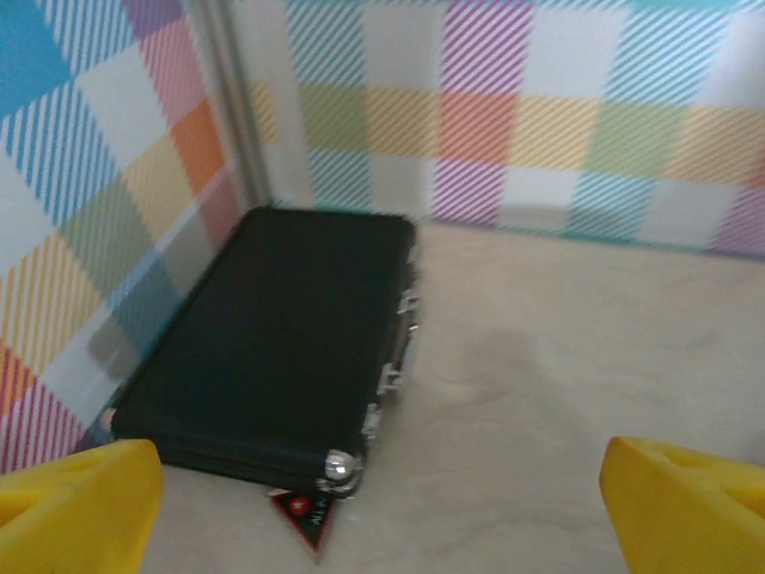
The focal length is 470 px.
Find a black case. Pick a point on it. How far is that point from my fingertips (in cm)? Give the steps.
Where the fingertips would meet: at (379, 466), depth ≈ 9.3 cm
Black case: at (269, 335), depth ≈ 40.8 cm
Forward = object depth - fingertip depth = 40.8 - 9.3 = 31.5 cm
Right of the fingertips ≈ -9.3 cm
Down from the fingertips ≈ 0.5 cm
Distance = √(forward² + right² + down²) = √(31.5² + (-9.3)² + 0.5²) = 32.8 cm
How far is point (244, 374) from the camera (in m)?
0.38
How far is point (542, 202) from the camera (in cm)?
59.9
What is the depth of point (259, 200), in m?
0.68
